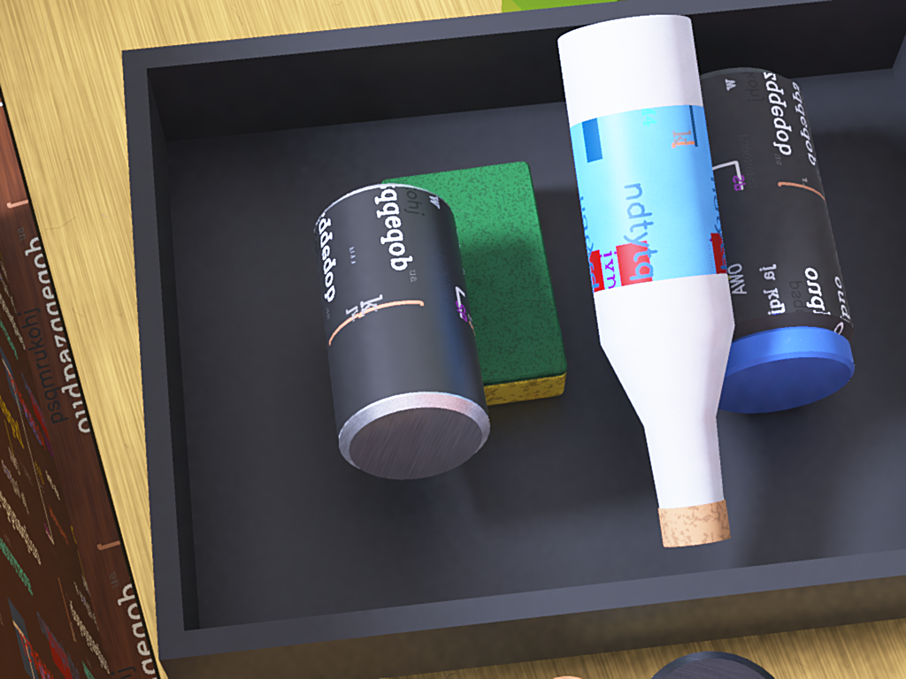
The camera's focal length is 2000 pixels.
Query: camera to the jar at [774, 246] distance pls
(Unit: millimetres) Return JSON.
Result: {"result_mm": 914}
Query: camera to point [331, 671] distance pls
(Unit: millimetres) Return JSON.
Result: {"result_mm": 892}
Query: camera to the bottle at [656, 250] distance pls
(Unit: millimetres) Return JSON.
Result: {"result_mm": 866}
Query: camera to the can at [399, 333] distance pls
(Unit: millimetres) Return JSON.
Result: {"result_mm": 857}
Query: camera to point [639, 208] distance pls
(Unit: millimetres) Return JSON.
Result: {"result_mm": 867}
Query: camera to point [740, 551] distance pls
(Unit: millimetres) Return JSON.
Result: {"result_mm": 936}
